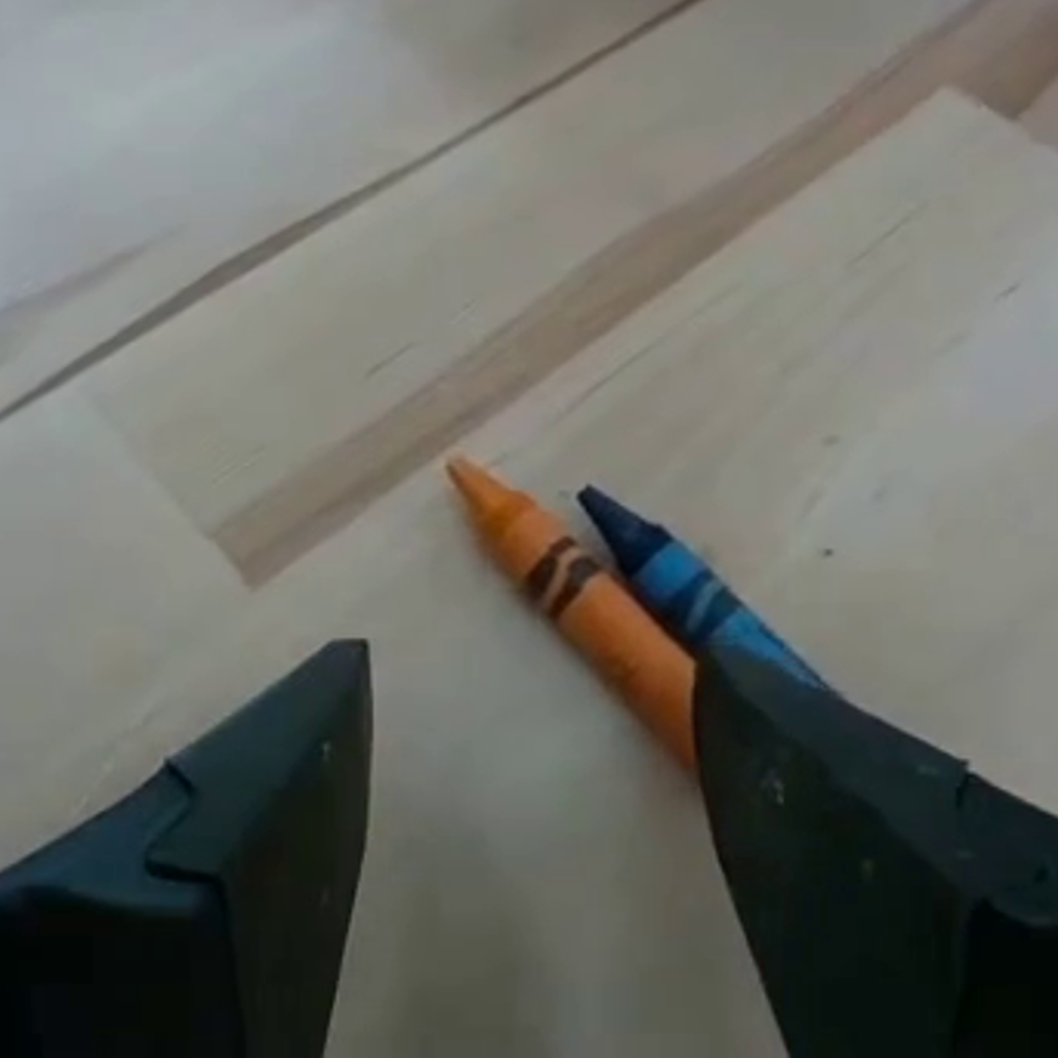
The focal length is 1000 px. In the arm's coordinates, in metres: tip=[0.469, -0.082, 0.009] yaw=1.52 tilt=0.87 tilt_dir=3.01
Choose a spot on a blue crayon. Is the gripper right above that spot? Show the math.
Blue crayon: pixel (680, 590)
Where the gripper would land: (520, 722)
Error right in the picture ≈ 0.020 m
Error up in the picture ≈ 0.015 m
Picture right, in the arm's axes = (cos(yaw), sin(yaw)) = (cos(1.52), sin(1.52)) = (0.051, 0.999)
Picture up, in the arm's axes = (-sin(yaw), cos(yaw)) = (-0.999, 0.051)
Move = error right · picture right + error up · picture up = 0.020 · (0.051, 0.999) + 0.015 · (-0.999, 0.051) = (-0.014, 0.021) m
Target = tip + move = (0.469, -0.082) + (-0.014, 0.021) = (0.455, -0.061) m
Distance to move = √((-0.014)² + 0.021²) = 0.025 m
Lined up (within 0.02 m)? 0.025 ≥ 0.02, so no
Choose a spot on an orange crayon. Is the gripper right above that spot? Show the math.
Orange crayon: pixel (599, 615)
Where the gripper would land: (520, 722)
Error right in the picture ≈ 0.009 m
Error up in the picture ≈ 0.011 m
Picture right, in the arm's axes = (cos(yaw), sin(yaw)) = (cos(1.52), sin(1.52)) = (0.051, 0.999)
Picture up, in the arm's axes = (-sin(yaw), cos(yaw)) = (-0.999, 0.051)
Move = error right · picture right + error up · picture up = 0.009 · (0.051, 0.999) + 0.011 · (-0.999, 0.051) = (-0.011, 0.010) m
Target = tip + move = (0.469, -0.082) + (-0.011, 0.010) = (0.458, -0.072) m
Distance to move = √((-0.011)² + 0.010²) = 0.015 m
Lined up (within 0.02 m)? 0.015 < 0.02, so yes
